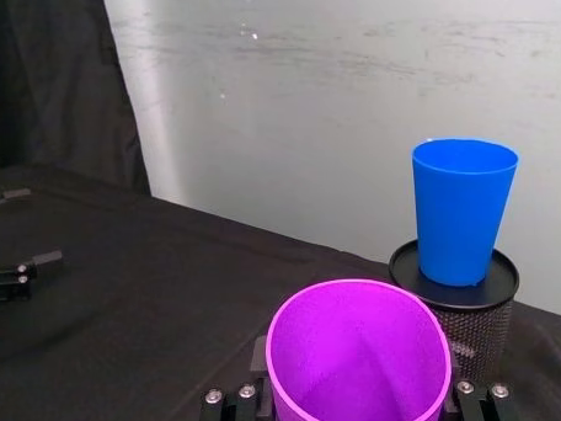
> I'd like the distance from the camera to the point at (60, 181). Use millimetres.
About 755 mm.
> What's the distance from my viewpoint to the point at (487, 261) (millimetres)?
304 mm, roughly.
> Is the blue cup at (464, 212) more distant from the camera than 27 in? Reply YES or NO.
NO.
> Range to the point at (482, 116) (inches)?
Around 26.4 in.
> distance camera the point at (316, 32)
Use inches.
The depth is 30.1 in.
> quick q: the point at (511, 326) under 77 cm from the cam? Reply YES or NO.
YES.
